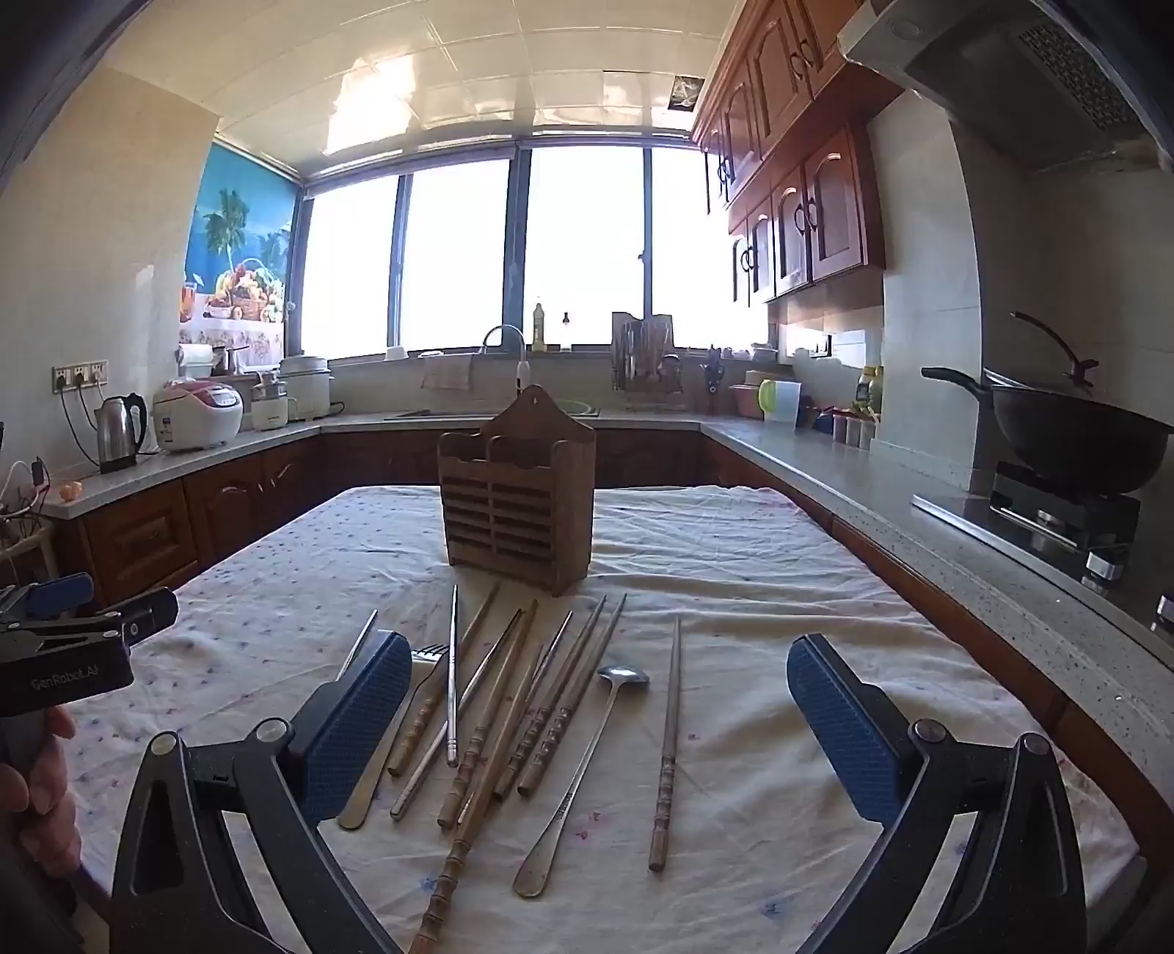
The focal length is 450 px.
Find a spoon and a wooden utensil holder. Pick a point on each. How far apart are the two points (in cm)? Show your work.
Spoon: at (532, 879), depth ≈ 14.0 cm
Wooden utensil holder: at (515, 481), depth ≈ 39.8 cm
Difference across the image ≈ 18.3 cm
Depth difference = 39.8 - 14.0 = 25.8 cm
Straight-line distance = √(difference across the image² + depth difference²) = √(18.3² + 25.8²) = 31.6 cm
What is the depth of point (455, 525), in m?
0.450
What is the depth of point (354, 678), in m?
0.077
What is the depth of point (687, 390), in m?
1.837
